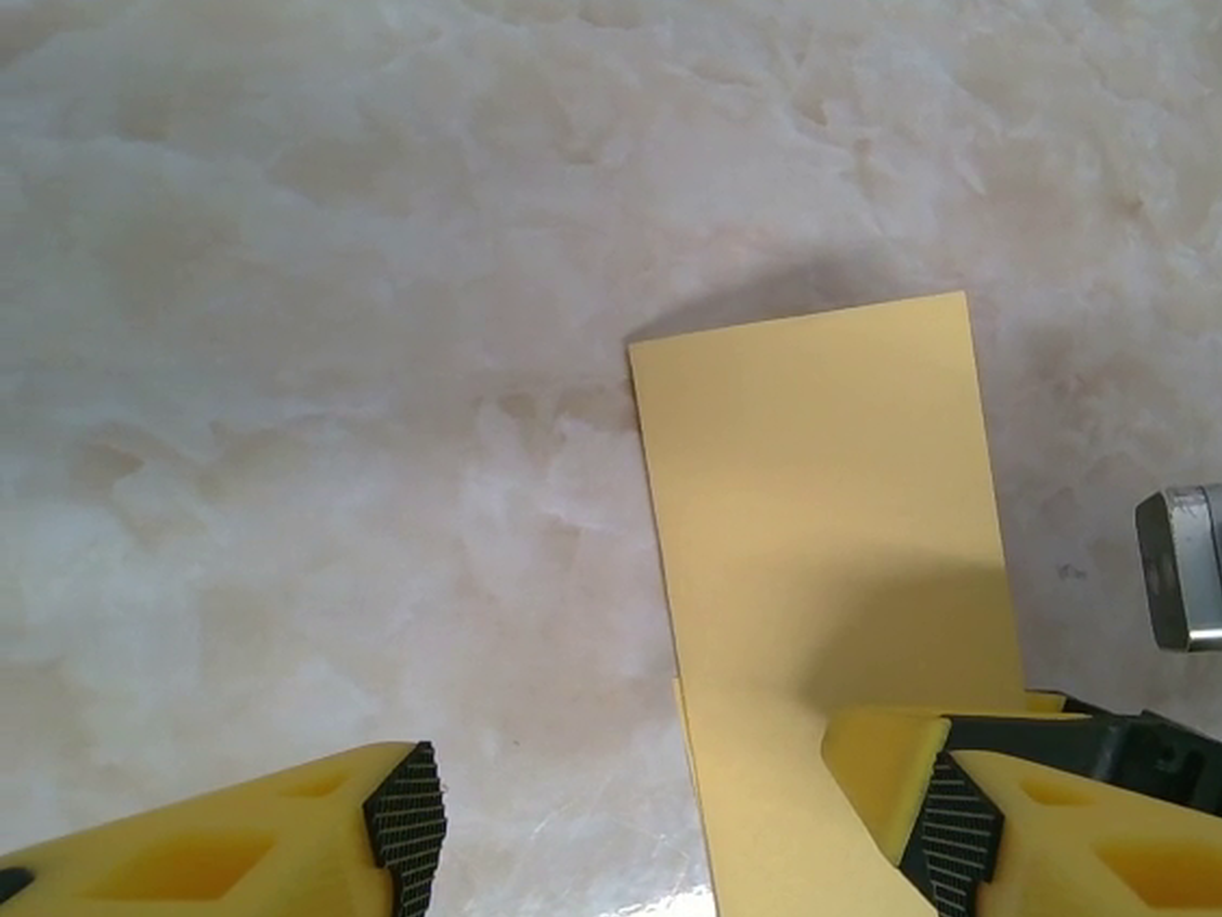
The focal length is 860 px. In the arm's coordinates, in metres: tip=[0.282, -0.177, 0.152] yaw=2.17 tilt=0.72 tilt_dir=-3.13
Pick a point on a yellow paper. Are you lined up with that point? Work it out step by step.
Yellow paper: pixel (815, 447)
Where the gripper would land if lowered straight down: (444, 672)
Offset right in the picture ≈ 0.094 m
Offset up in the picture ≈ 0.061 m
Picture right, in the arm's axes = (cos(yaw), sin(yaw)) = (cos(2.17), sin(2.17)) = (-0.564, 0.826)
Picture up, in the arm's axes = (-sin(yaw), cos(yaw)) = (-0.826, -0.564)
Move = offset right × picture right + offset up × picture up = 0.094 × (-0.564, 0.826) + 0.061 × (-0.826, -0.564) = (-0.103, 0.043) m
New position = tip + move = (0.282, -0.177) + (-0.103, 0.043) = (0.179, -0.134) m
Length of the move = √((-0.103)² + 0.043²) = 0.112 m
Lined up (within 0.02 m)? 0.112 ≥ 0.02, so no
